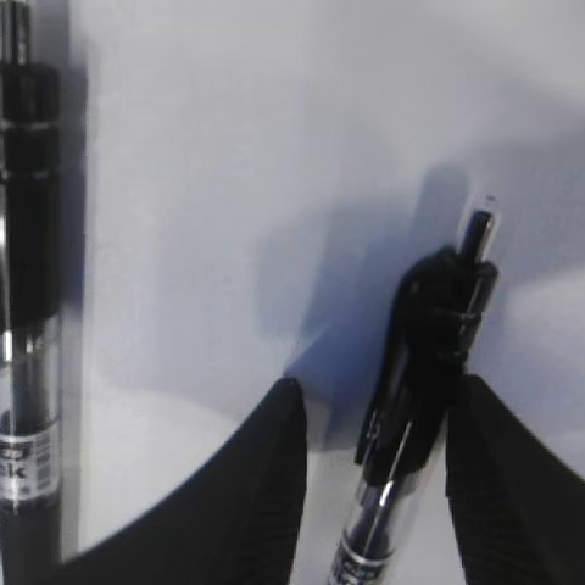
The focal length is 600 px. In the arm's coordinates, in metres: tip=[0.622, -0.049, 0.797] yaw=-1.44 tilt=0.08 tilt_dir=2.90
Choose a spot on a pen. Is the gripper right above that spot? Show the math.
Pen: pixel (443, 295)
Going straight down, the gripper lands at: (372, 395)
Gap right in the picture ≈ 0.013 m
Gap up in the picture ≈ 0.027 m
Picture right, in the arm's axes = (cos(yaw), sin(yaw)) = (cos(-1.44), sin(-1.44)) = (0.130, -0.991)
Picture up, in the arm's axes = (-sin(yaw), cos(yaw)) = (0.991, 0.130)
Move = gap right · picture right + gap up · picture up = 0.013 · (0.130, -0.991) + 0.027 · (0.991, 0.130) = (0.028, -0.009) m
New position = tip + move = (0.622, -0.049) + (0.028, -0.009) = (0.650, -0.058) m
Length of the move = √(0.028² + (-0.009)²) = 0.029 m
Lined up (within 0.02 m)? 0.029 ≥ 0.02, so no
